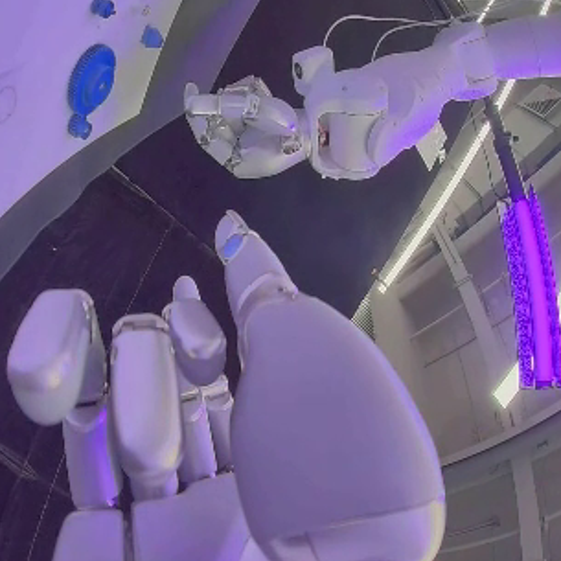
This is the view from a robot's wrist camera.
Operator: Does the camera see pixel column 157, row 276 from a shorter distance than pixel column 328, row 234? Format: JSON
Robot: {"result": true}
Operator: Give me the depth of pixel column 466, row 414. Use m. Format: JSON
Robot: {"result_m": 2.153}
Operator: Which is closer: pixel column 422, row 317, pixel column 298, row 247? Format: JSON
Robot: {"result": "pixel column 298, row 247"}
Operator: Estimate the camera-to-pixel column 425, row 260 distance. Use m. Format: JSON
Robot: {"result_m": 2.951}
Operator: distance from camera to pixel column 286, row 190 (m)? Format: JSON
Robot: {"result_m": 1.073}
